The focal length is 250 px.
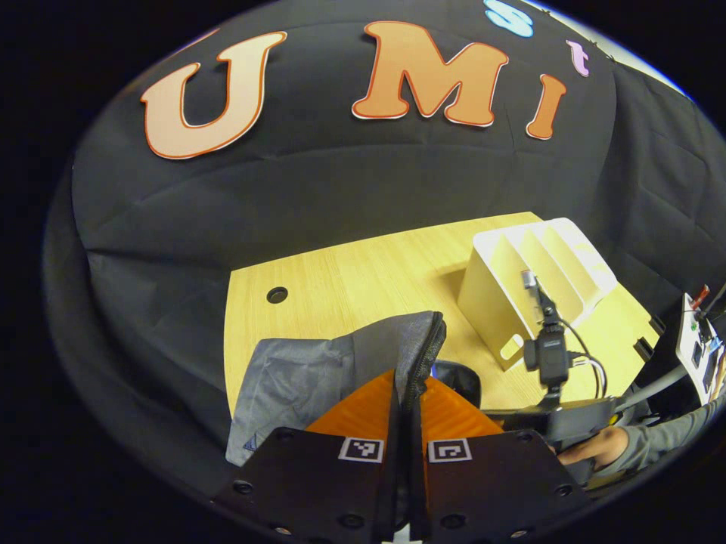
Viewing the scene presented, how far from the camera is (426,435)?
7.1 centimetres

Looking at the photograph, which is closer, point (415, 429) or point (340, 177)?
point (415, 429)

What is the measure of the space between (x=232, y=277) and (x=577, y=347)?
3.128 feet

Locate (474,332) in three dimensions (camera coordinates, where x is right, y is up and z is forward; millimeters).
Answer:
(240, -150, 471)

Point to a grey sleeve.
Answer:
[660,440]

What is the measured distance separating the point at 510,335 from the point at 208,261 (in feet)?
2.546

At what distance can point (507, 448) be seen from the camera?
48 millimetres

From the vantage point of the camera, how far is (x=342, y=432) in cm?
7.6

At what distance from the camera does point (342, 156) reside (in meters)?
0.490

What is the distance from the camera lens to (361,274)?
0.628m

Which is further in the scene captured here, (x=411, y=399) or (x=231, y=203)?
(x=231, y=203)

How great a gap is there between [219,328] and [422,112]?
0.908m

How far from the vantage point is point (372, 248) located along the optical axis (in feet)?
2.320

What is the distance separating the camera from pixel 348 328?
506 mm

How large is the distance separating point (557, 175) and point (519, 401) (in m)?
0.897

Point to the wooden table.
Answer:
(342, 276)

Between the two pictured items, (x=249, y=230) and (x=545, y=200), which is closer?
(x=249, y=230)

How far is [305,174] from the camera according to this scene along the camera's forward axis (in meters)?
0.505

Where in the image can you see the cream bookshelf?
(524, 283)

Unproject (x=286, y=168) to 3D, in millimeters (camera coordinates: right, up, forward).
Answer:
(-179, 258, 477)
